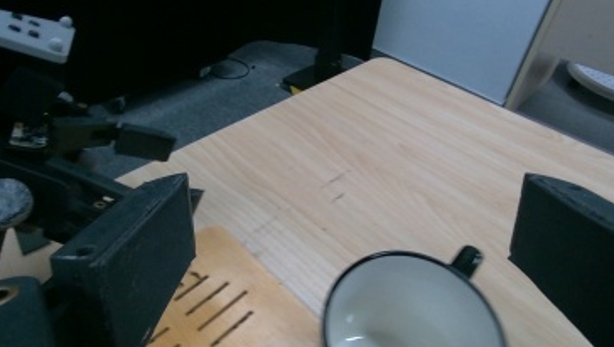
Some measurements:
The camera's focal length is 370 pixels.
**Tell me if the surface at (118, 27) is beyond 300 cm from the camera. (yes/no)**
No

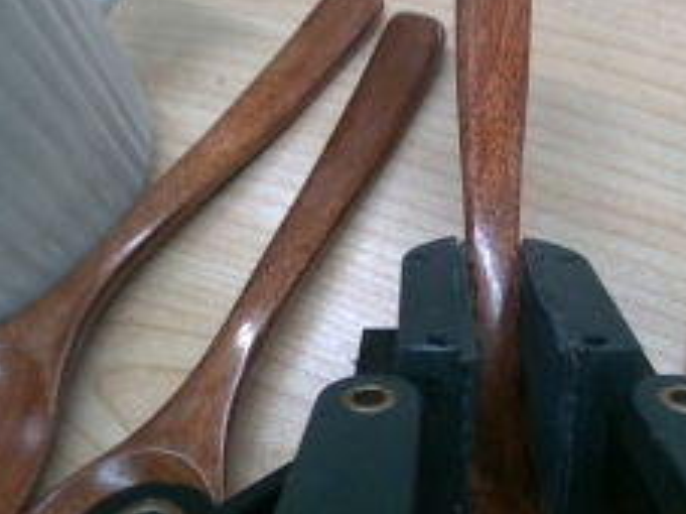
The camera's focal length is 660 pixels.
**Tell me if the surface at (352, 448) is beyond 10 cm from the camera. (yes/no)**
No

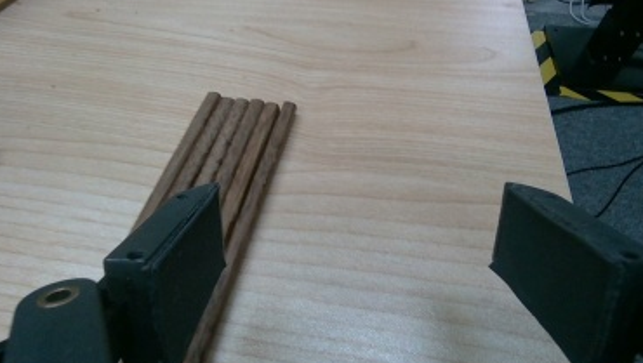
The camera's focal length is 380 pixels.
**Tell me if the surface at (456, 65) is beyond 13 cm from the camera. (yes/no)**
Yes

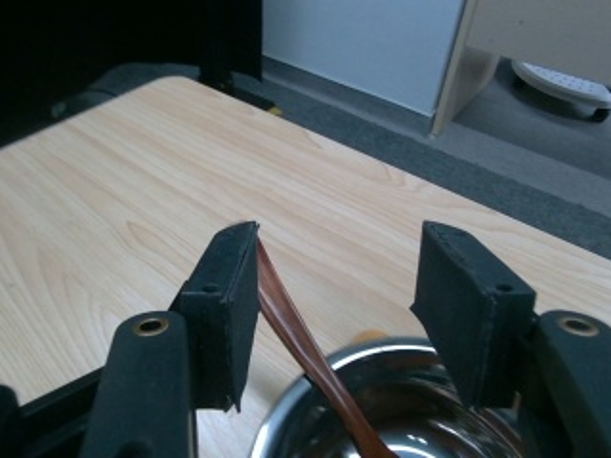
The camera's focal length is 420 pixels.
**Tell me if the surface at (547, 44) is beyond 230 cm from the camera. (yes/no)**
No

